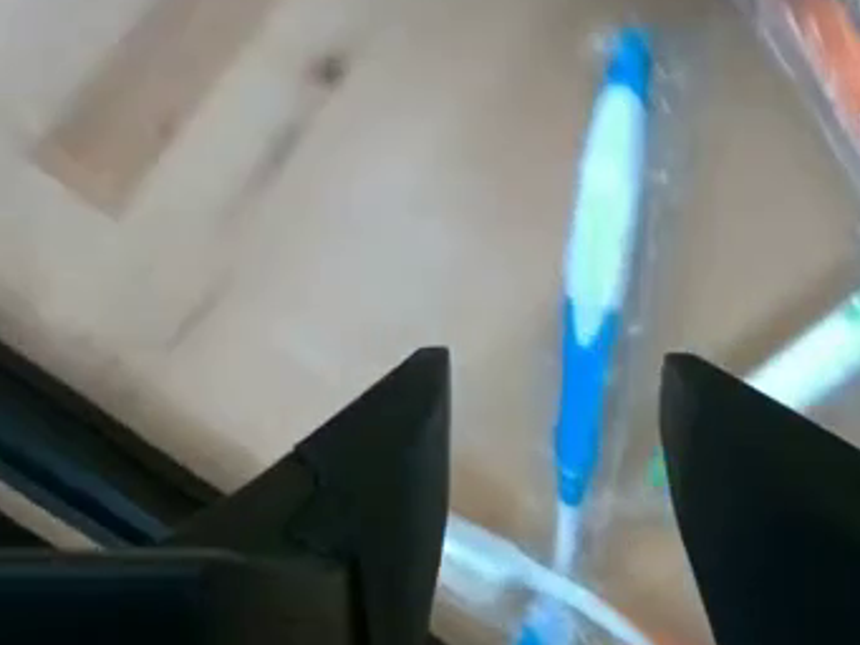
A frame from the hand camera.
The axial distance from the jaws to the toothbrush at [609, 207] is 7.4 centimetres.
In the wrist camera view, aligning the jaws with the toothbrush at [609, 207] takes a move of 1.6 centimetres to the right and 0.6 centimetres up.
